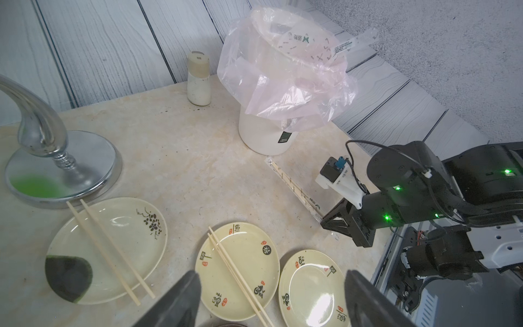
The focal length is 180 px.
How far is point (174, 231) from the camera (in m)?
0.336
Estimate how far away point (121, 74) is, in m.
0.427
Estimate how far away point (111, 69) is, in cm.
41.1
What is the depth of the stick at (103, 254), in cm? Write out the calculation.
Real span ~ 19.2 cm
Edge pixels: (66, 201), (139, 305)
Span in pixels = sqrt((139 - 66)**2 + (305 - 201)**2) = 127 px
Depth = focal length * real span / span in pixels = 180 * 19.2 / 127 = 27.2 cm
